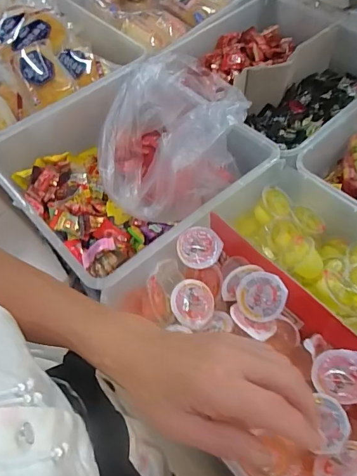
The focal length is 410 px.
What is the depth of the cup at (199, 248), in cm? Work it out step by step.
Endpoints: (176, 248), (223, 248)
Real span ≈ 5.4 cm
Apparent span = 223 - 176 = 47 px
Depth = focal length × real span / apparent span = 410 × 5.4 / 47 = 47.1 cm
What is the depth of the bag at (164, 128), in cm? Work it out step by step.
Endpoints: (173, 52), (173, 225)
Real span ≈ 24.6 cm
Apparent span = 225 - 52 = 173 px
Depth = focal length × real span / apparent span = 410 × 24.6 / 173 = 58.3 cm
